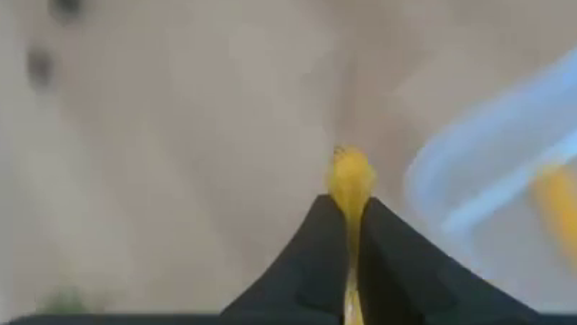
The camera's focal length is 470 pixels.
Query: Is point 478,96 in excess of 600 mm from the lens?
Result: no
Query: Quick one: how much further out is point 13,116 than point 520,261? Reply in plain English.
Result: The range offset of point 13,116 beyond point 520,261 is 96 mm.
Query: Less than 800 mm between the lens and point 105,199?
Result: yes
